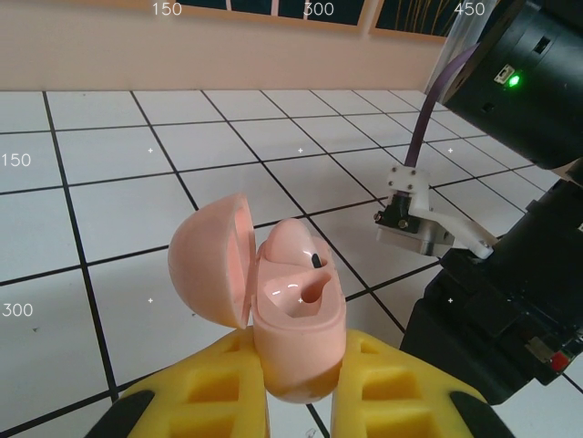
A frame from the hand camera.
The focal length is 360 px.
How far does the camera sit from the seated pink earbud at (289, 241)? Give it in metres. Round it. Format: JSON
{"answer_m": 0.09}
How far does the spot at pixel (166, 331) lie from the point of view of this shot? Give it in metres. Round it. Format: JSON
{"answer_m": 0.24}
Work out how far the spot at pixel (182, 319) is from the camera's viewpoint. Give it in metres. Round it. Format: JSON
{"answer_m": 0.25}
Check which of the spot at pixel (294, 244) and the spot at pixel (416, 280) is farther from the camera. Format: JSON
{"answer": "spot at pixel (416, 280)"}
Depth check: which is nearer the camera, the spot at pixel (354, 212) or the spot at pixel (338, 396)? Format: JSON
{"answer": "spot at pixel (338, 396)"}
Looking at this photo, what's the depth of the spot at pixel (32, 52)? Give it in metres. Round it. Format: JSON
{"answer_m": 0.41}
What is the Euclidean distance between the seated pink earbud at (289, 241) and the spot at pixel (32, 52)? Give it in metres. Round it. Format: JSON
{"answer_m": 0.48}
